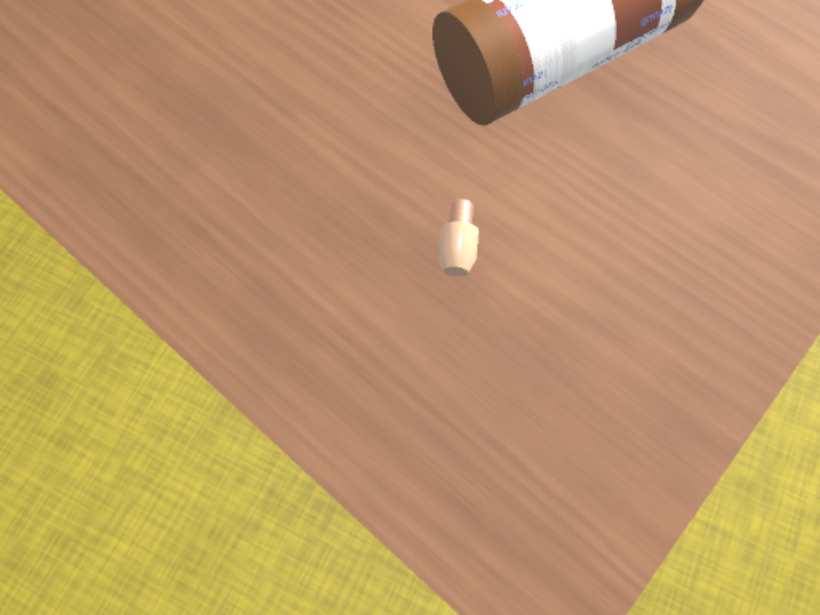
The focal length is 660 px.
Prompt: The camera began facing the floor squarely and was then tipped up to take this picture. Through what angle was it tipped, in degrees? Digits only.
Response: 20

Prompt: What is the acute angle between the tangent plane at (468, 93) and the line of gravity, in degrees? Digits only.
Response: 0

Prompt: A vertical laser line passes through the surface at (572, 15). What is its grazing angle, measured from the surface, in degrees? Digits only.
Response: 57

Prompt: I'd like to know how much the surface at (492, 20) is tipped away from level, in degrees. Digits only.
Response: 4

